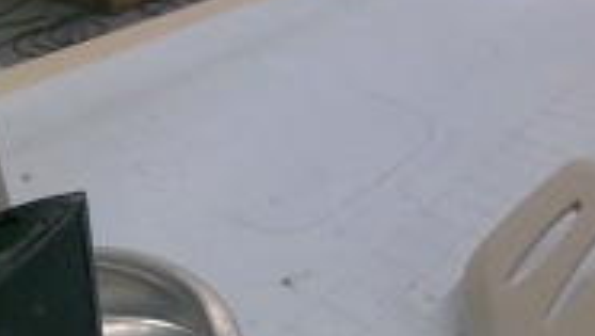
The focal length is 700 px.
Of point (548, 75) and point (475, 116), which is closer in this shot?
point (475, 116)

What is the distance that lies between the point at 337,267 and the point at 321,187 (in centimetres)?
6.0

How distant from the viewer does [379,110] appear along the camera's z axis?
1.375 ft

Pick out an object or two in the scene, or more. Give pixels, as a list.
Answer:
- spatula [583, 280]

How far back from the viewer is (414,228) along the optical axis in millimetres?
320

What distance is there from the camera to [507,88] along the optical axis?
1.463 feet

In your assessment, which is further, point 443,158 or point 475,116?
point 475,116

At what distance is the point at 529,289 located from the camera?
9.89 inches

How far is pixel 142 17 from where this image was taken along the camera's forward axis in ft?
7.407

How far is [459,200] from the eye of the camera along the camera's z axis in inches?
13.36

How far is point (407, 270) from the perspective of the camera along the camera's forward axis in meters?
0.295

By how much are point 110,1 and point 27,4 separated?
1.000 feet

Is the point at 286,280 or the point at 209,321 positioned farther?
the point at 286,280

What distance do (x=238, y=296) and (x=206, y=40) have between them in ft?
0.892

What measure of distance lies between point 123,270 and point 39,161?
109 millimetres

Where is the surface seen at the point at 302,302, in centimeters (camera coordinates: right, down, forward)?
(0.2, 5.4, 27.9)

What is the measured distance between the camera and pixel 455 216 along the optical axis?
0.329 metres

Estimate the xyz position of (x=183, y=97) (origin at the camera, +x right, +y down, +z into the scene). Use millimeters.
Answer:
(-69, -43, 431)
